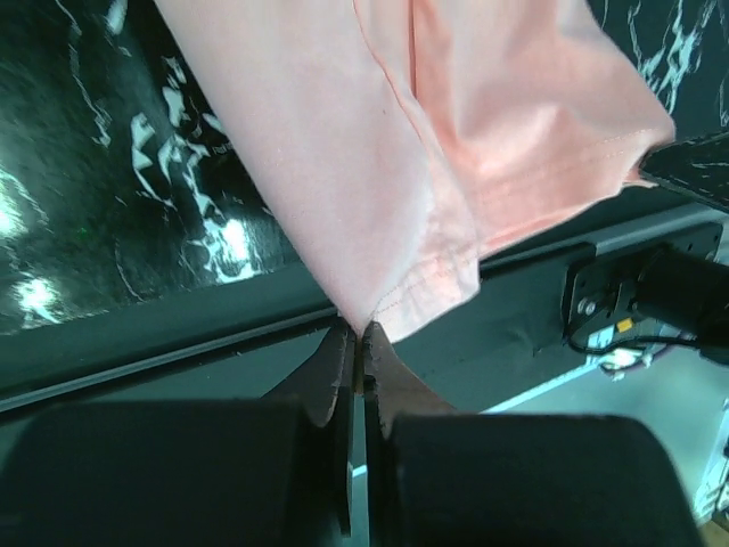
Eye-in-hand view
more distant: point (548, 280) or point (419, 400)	point (548, 280)
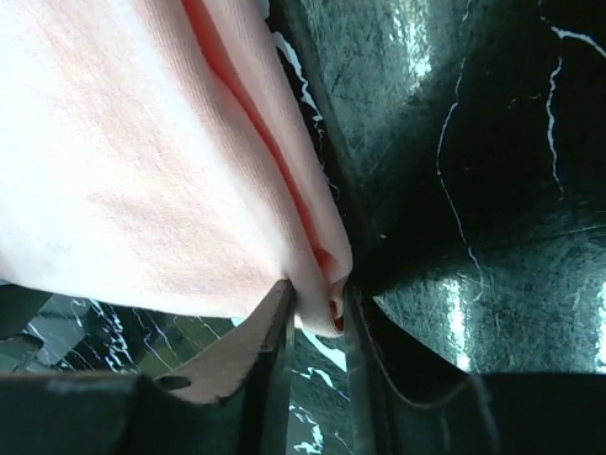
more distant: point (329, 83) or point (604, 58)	point (329, 83)
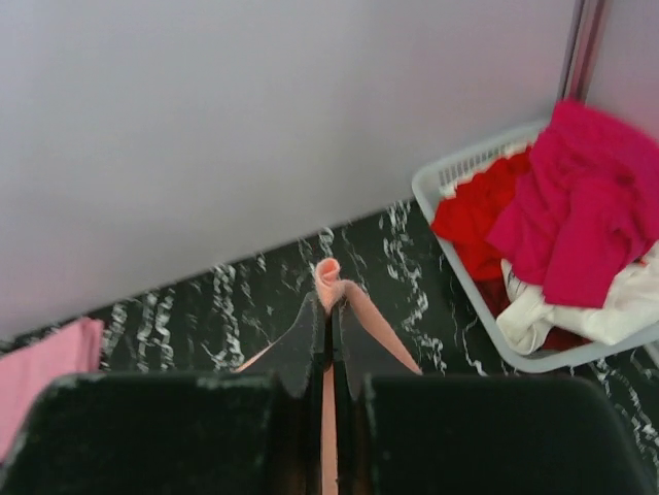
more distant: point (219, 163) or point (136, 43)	point (219, 163)
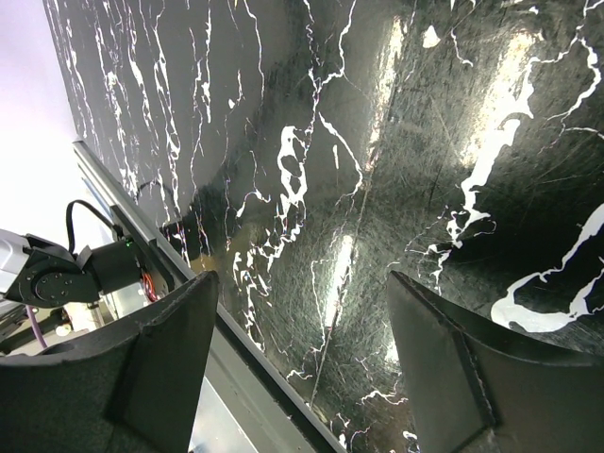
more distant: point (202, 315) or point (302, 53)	point (302, 53)
